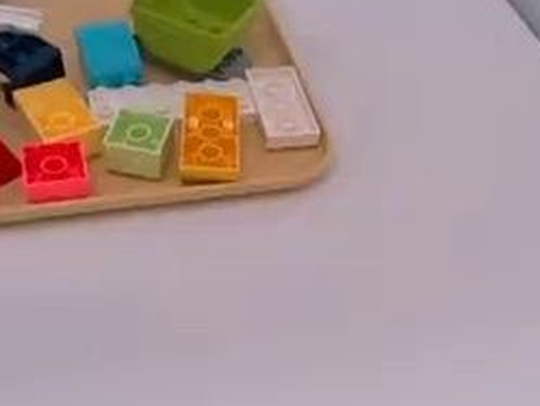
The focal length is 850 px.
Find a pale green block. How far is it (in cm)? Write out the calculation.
Location: (139, 135)
Edges: (105, 137), (167, 148)
Apparent span = sqrt((167 - 105)^2 + (148 - 137)^2) = 63 px
Real span ≈ 3.5 cm
Depth = focal length * real span / apparent span = 850 * 3.5 / 63 = 47.2 cm
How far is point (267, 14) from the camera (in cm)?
58.4
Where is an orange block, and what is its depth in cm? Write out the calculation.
Location: (213, 122)
Edges: (181, 137), (241, 137)
Apparent span = 241 - 181 = 60 px
Real span ≈ 3.4 cm
Depth = focal length * real span / apparent span = 850 * 3.4 / 60 = 48.2 cm
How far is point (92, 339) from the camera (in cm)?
40.3
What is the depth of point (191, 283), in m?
0.432
